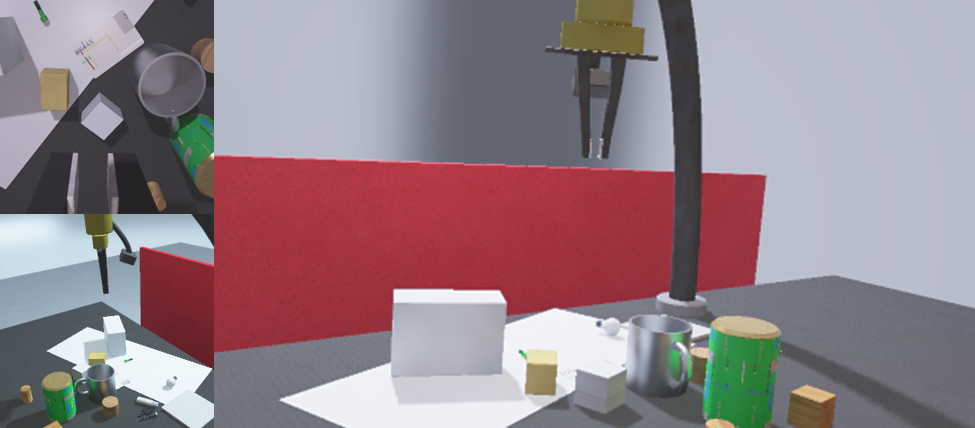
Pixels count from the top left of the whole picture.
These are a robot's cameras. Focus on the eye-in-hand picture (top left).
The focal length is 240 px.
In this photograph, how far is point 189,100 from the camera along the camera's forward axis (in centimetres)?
30.9

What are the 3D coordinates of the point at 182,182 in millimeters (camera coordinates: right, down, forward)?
(132, 131, 436)

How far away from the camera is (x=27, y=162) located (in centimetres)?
40.0

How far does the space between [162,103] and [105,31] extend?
0.408 ft

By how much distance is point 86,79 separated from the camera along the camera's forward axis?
356 millimetres

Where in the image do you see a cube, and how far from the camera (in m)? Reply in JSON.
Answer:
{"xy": [102, 116], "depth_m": 0.335}

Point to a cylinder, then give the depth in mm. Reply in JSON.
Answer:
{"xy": [213, 54], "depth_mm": 321}

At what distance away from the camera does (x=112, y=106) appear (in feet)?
1.159

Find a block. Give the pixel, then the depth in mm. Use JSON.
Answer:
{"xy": [54, 89], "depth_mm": 319}

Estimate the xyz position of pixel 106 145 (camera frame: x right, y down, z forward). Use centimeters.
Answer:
(-0.1, 6.3, 40.0)

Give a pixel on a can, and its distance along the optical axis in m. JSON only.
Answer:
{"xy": [213, 157], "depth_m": 0.289}

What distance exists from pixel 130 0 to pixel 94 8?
0.158 ft

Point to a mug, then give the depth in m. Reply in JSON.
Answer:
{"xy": [167, 81], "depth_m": 0.363}

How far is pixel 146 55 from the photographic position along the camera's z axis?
0.305 metres

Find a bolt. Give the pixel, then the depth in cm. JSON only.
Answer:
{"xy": [40, 12], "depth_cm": 31.1}

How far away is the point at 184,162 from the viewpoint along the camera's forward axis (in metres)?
0.335

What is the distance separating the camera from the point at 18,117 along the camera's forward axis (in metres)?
0.370

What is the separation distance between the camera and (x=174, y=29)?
0.340 m
